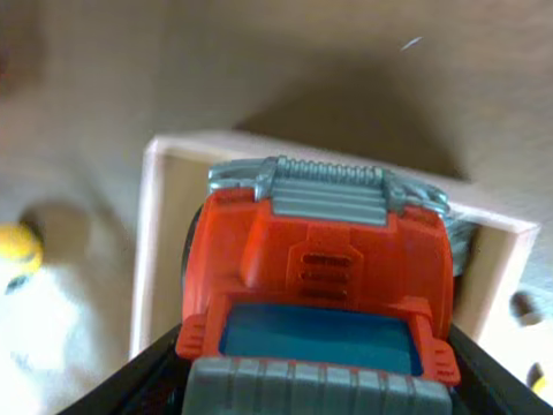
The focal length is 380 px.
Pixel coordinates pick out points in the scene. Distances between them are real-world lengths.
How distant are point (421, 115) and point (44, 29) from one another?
29.6 centimetres

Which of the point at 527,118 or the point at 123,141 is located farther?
the point at 123,141

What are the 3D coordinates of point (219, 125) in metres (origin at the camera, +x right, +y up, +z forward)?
(-0.043, 0.063, 0.287)

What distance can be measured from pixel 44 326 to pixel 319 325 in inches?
15.56

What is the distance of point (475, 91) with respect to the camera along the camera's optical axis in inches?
9.46

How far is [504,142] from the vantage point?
24.3cm

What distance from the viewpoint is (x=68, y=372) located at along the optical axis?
0.38 meters

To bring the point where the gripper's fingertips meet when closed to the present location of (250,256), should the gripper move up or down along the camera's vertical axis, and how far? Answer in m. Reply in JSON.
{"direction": "up", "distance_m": 0.025}

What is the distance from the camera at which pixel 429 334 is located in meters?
0.07

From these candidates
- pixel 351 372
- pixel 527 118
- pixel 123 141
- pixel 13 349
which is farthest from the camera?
pixel 13 349

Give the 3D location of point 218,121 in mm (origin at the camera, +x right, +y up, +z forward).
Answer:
(-44, 65, 287)

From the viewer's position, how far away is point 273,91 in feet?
0.89

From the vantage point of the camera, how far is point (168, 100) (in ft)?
0.96

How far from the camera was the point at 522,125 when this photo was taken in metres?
0.24

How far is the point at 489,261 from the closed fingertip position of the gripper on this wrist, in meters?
0.23

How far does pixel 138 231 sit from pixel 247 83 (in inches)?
6.09

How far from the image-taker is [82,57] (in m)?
0.30

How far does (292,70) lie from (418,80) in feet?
0.29

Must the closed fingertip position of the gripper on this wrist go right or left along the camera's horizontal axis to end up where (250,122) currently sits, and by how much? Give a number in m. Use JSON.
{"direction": "left", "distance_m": 0.025}

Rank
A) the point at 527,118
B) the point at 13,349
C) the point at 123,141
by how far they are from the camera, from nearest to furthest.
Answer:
the point at 527,118 → the point at 123,141 → the point at 13,349

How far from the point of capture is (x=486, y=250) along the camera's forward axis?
262 mm

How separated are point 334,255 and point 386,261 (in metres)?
0.01

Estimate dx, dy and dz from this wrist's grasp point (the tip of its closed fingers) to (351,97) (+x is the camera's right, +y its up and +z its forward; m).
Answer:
(0.047, 0.112, 0.165)

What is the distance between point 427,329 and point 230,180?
0.173 feet

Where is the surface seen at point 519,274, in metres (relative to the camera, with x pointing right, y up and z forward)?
(0.178, -0.049, 0.261)

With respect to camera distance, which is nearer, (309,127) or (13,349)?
(309,127)

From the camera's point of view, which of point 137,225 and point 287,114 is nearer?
point 287,114
